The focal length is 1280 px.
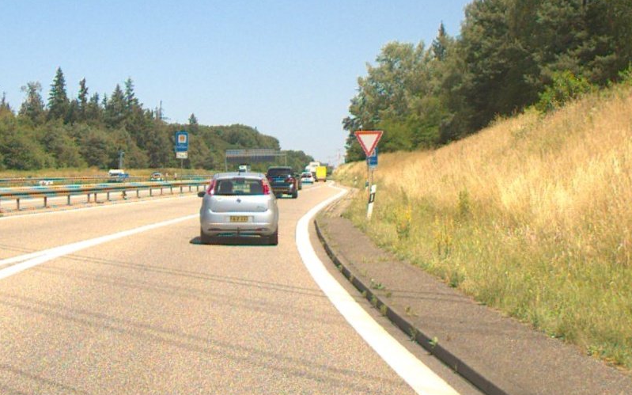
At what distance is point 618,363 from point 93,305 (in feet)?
21.9

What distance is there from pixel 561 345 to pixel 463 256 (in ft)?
28.6

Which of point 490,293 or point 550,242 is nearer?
point 490,293

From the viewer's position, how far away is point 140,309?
14.2 metres

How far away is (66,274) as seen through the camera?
61.3 feet

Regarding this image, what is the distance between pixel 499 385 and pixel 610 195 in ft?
28.9

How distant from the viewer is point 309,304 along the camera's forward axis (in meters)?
15.2

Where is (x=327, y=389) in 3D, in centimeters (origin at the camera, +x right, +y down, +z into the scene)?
(8, 133, 940)

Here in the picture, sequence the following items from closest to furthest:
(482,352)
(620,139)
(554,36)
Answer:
(482,352) < (620,139) < (554,36)

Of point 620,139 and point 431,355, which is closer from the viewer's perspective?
point 431,355

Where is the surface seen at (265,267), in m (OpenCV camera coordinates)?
(-0.82, 1.07, 20.58)

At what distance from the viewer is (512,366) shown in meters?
9.90

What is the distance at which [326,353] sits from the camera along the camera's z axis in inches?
442

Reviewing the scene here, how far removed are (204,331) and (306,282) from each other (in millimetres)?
5921

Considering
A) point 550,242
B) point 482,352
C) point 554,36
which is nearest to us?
point 482,352

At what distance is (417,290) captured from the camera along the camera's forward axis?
15513 mm

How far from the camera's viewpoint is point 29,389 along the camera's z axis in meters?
8.77

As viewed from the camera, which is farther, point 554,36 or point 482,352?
point 554,36

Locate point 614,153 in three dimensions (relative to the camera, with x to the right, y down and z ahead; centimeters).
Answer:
(534, -77, 2377)

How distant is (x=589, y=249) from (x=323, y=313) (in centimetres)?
476

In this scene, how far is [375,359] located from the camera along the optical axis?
10.9m

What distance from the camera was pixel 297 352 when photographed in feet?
36.4

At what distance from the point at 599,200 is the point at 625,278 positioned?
11.2 feet
